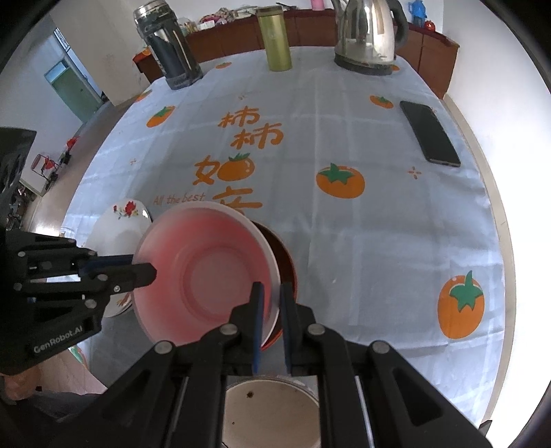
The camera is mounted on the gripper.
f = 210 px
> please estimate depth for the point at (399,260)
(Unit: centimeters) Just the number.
20.4
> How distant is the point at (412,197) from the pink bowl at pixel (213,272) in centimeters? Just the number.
25.5
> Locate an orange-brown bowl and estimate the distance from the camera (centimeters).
(284,258), 17.1 centimeters
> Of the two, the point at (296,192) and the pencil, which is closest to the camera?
No pencil visible.
